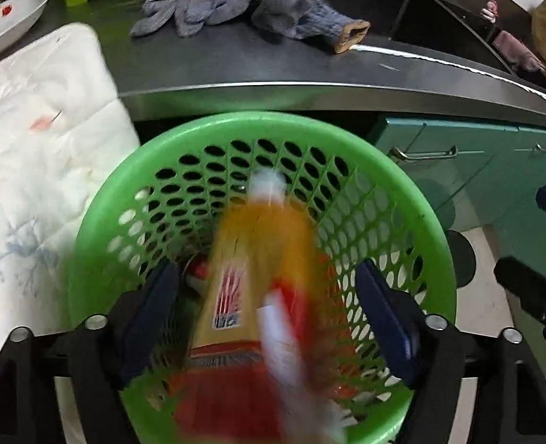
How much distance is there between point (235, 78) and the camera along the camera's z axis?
0.208 meters

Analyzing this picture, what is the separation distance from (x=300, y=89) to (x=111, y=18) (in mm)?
229

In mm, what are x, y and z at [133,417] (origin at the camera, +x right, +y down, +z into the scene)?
(-74, 110, 121)

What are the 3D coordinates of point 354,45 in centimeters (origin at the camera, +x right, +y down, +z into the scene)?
(8.7, -18.1, 25.7)

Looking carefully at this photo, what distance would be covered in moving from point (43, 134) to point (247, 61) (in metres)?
0.173

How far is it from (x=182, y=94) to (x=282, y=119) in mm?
84

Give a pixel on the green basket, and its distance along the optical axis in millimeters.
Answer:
[430, 241], 210 millimeters

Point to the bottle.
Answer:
[264, 260]

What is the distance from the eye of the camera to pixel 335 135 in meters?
0.235

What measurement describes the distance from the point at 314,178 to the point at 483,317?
3.564 ft

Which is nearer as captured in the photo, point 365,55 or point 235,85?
point 235,85

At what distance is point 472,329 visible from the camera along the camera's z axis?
0.864 meters

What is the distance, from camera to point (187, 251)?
0.332 metres

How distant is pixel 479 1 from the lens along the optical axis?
0.543 meters

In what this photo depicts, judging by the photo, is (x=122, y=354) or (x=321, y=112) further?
(x=321, y=112)

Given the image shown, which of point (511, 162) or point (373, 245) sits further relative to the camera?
point (511, 162)

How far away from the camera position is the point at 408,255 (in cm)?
23.3

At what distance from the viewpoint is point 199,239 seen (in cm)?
33.5

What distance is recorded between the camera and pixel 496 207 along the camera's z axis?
801mm
